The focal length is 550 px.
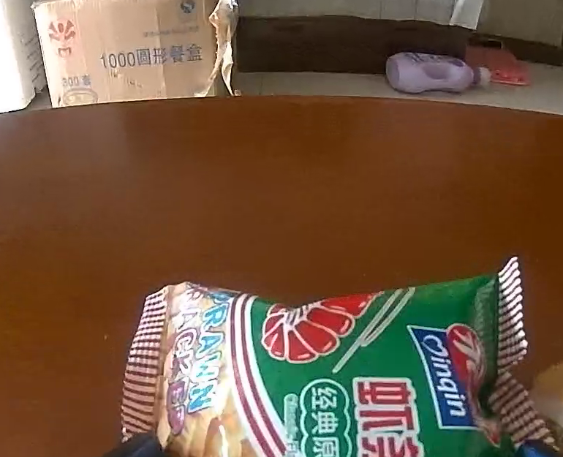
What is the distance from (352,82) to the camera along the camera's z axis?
170.7 centimetres

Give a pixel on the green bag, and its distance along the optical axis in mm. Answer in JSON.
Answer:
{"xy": [360, 410], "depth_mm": 116}

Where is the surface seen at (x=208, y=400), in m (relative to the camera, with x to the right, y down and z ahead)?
(-0.019, 0.043, 0.130)

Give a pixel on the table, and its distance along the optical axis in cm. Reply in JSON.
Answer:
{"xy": [33, 235], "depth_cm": 28.9}

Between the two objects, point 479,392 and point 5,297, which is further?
point 5,297

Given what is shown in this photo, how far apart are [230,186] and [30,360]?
0.507ft

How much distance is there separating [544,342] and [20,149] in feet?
1.235

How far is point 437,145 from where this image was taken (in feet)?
1.178

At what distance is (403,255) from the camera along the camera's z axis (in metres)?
0.264

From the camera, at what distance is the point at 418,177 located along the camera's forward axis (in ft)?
1.067

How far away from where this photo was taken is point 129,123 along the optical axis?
0.396 meters

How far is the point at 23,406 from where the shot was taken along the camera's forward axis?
19.4 centimetres

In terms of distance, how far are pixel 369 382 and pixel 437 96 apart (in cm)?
163.0

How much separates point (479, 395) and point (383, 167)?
0.224 m

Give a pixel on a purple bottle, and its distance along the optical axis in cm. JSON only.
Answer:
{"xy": [431, 70], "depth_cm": 159.0}

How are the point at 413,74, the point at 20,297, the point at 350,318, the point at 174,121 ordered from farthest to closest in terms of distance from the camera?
the point at 413,74
the point at 174,121
the point at 20,297
the point at 350,318

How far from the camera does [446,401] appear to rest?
0.116 metres

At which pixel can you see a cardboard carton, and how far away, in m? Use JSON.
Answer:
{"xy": [128, 45], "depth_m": 1.329}

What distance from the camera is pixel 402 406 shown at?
0.115m

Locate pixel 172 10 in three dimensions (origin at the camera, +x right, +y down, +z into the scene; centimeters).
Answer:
(-28.0, -55.2, 126.0)

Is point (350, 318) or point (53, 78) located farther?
point (53, 78)
